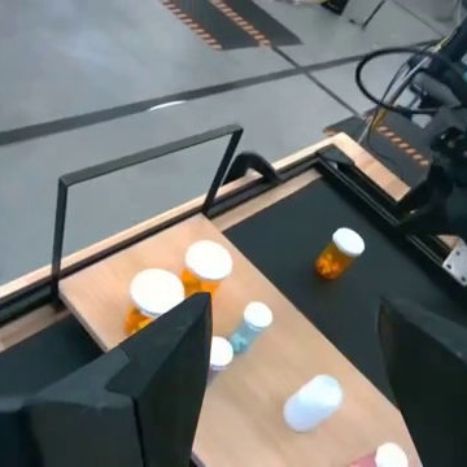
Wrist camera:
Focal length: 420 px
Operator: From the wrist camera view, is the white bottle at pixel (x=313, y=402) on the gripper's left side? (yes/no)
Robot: No
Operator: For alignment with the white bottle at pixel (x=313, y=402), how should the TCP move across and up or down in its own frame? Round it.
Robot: 4 centimetres to the right, then 20 centimetres down
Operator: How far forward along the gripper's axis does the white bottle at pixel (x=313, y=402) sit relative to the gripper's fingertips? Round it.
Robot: 19 centimetres
